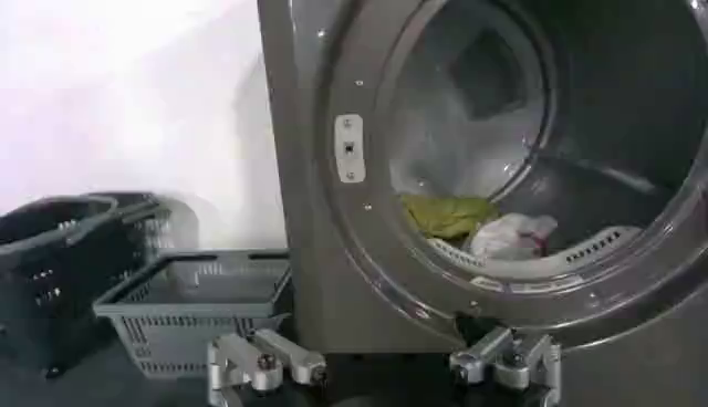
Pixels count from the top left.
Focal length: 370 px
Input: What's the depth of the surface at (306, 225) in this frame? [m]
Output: Roughly 0.026 m.
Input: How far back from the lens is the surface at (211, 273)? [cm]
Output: That's 5.3 cm.
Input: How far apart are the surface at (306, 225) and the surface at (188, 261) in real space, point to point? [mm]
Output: I'd say 34 mm.
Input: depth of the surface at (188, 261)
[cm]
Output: Close to 5.3 cm.
